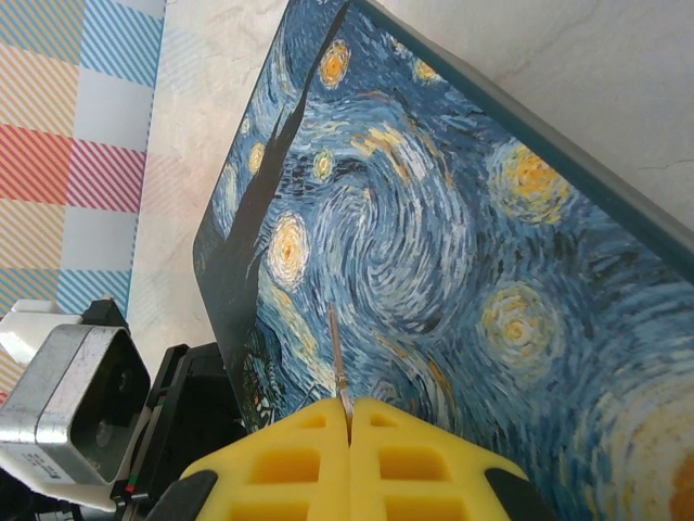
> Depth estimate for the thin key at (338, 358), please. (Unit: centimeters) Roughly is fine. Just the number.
11
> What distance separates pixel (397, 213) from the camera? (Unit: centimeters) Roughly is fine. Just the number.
10
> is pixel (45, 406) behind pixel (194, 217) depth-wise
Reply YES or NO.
NO
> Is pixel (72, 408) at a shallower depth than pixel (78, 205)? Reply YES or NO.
YES
